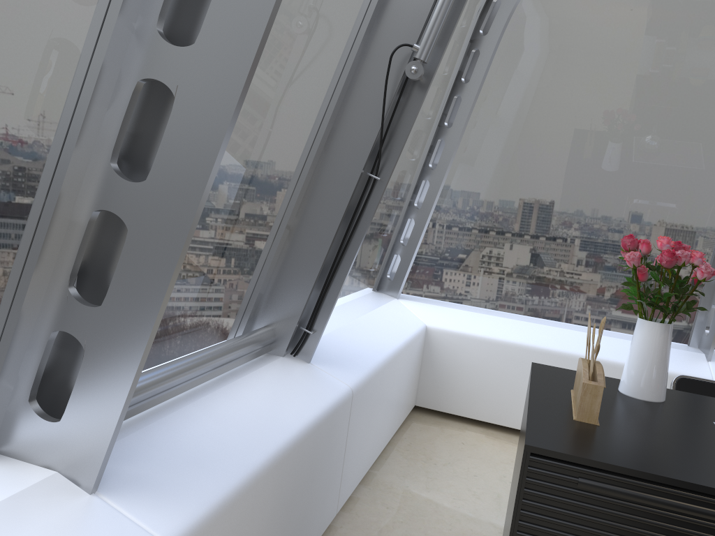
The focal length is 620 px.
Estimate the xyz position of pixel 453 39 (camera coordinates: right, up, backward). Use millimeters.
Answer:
(568, 1352, -3662)

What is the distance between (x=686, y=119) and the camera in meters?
3.80

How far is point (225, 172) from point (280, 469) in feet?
3.11

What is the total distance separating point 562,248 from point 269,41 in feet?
10.0

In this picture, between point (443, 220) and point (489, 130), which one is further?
point (443, 220)

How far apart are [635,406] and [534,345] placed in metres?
1.95

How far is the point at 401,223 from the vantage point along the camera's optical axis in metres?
4.56

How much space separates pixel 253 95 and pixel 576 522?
4.97 feet

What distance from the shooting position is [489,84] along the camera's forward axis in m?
4.10

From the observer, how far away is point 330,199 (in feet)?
8.27

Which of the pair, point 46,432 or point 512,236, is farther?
point 512,236

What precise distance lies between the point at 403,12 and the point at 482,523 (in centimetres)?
230

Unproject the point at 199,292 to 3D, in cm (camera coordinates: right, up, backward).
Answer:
(-55, -9, -214)

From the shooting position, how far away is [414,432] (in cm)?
398

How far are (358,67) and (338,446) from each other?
1.54 meters

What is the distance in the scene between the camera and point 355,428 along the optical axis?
279 centimetres

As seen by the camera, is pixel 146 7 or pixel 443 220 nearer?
pixel 146 7

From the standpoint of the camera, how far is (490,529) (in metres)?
2.88

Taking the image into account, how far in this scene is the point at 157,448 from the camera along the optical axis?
1.67 metres

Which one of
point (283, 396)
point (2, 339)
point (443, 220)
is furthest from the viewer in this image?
point (443, 220)

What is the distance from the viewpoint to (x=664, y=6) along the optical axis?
11.9 feet

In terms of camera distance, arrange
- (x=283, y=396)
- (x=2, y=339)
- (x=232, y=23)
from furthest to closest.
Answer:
(x=283, y=396), (x=2, y=339), (x=232, y=23)

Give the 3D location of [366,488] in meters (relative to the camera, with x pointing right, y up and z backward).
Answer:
(0.05, -1.11, -3.12)
